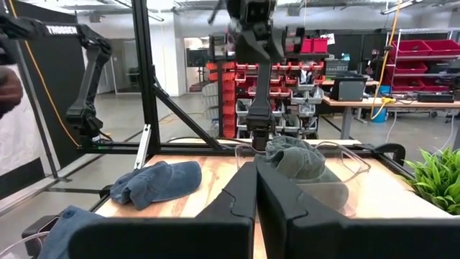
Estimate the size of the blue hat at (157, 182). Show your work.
Physical size: about 20.8 cm
Edge pixels: (112, 197), (200, 169)
Apparent size = sqrt((200 - 112)^2 + (197 - 169)^2) = 92 px
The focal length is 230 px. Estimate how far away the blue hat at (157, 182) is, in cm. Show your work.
Distance from the camera = focal length * physical size / apparent size = 230 * 20.8 / 92 = 52.0 cm
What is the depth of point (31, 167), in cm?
201.2
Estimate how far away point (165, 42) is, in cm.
476.1
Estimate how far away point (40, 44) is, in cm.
207.4
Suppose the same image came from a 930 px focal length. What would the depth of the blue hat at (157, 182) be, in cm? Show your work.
Distance from the camera = focal length * physical size / apparent size = 930 * 20.8 / 92 = 210.3 cm
